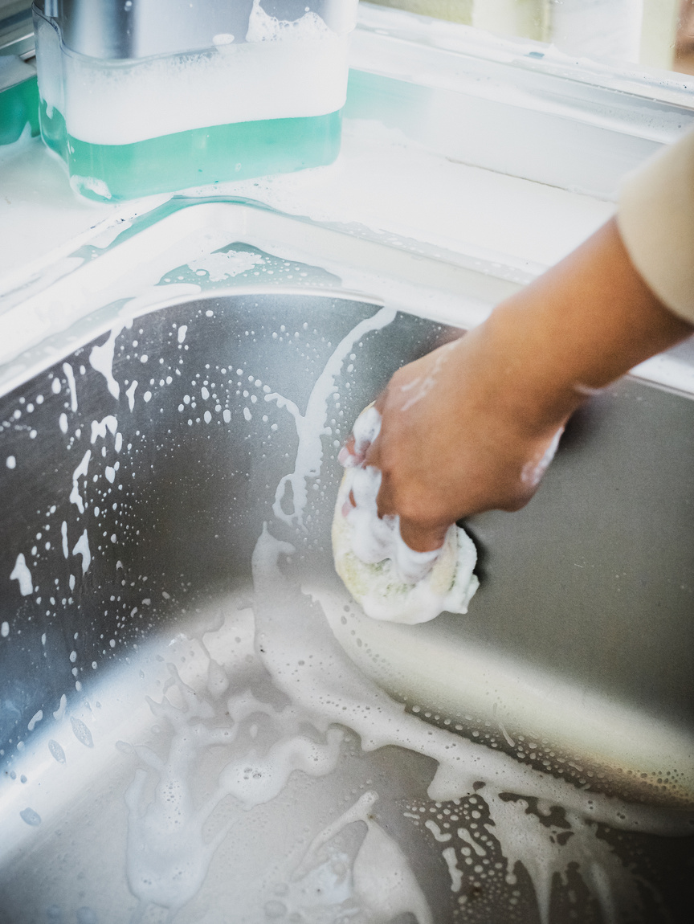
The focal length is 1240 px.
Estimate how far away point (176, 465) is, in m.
0.582
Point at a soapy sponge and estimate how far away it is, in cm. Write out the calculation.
Position in the image: (390, 556)
Edges: (355, 423), (436, 615)
Apparent size = √((436 - 355)² + (615 - 423)²) = 208 px
Physical size ≈ 9.5 cm
Distance = focal length · physical size / apparent size = 1240 · 9.5 / 208 = 56.6 cm
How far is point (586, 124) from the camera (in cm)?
62.0
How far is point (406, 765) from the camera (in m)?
0.585
